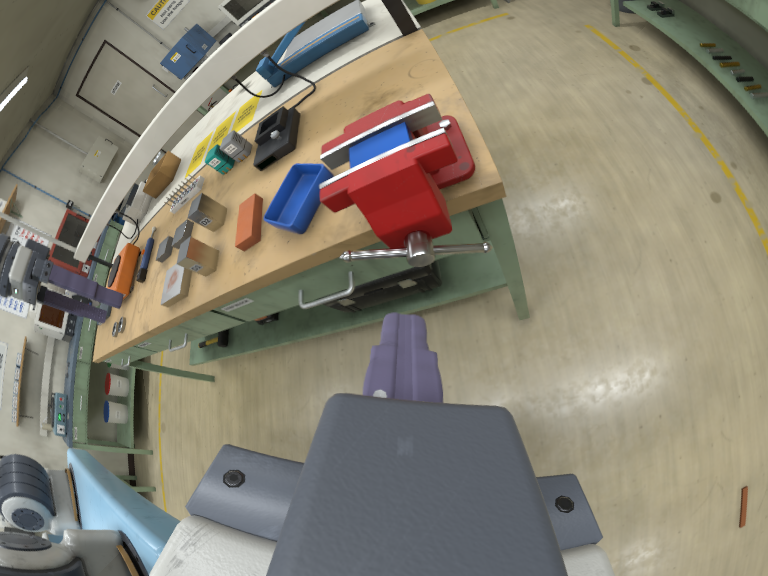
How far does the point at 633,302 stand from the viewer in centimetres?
86.3

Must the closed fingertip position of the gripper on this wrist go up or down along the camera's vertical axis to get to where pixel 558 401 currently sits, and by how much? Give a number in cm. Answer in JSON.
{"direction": "down", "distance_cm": 36.2}

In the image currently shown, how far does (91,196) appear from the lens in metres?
2.40

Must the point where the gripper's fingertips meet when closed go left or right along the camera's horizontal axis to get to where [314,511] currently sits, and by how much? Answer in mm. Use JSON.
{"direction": "left", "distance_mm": 18}

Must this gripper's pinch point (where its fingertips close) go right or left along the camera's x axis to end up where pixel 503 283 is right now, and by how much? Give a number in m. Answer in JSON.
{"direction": "right", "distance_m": 0.363}

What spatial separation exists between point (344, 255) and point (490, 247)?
0.16m

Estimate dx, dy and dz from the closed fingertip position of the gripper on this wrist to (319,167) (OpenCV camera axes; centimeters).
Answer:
(-11.8, -22.3, 32.5)

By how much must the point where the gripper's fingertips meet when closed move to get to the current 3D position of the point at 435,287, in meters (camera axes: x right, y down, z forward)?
(0.161, -0.023, 0.868)

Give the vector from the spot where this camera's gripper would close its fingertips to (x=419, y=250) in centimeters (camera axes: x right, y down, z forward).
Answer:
(2.5, -5.9, 14.3)

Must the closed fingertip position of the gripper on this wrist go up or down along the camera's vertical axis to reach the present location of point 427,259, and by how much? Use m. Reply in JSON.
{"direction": "up", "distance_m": 0.051}

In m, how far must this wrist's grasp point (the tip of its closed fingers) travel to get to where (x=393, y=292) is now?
0.86

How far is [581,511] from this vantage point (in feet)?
0.14

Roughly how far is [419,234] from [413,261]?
2.8 centimetres

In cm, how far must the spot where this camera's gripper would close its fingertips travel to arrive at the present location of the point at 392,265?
38.9

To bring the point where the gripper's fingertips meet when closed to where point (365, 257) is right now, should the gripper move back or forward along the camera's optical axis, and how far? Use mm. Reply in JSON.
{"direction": "forward", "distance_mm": 151}

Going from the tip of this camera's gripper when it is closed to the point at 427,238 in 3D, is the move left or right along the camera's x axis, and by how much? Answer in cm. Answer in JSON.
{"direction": "right", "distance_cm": 3.4}

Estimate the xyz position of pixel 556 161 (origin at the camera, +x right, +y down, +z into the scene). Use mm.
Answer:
(759, -556, 1160)

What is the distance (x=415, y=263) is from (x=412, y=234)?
3.0 cm

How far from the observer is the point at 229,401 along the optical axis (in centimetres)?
165.0

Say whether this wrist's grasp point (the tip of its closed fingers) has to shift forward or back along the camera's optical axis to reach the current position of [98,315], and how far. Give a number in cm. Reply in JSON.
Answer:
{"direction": "forward", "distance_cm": 13.5}
